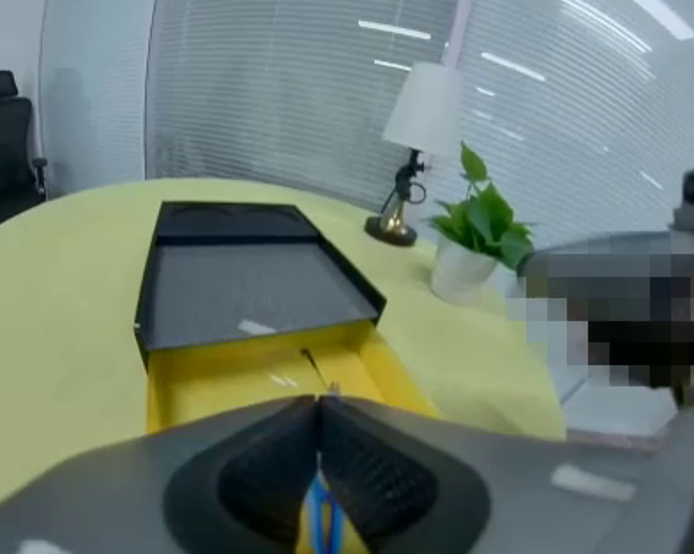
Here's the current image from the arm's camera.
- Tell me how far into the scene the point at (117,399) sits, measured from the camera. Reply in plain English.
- Roughly 155 mm from the viewpoint.
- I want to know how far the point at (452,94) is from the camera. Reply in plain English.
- Roughly 443 mm from the viewpoint.
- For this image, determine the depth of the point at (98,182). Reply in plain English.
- I'd say 961 mm.
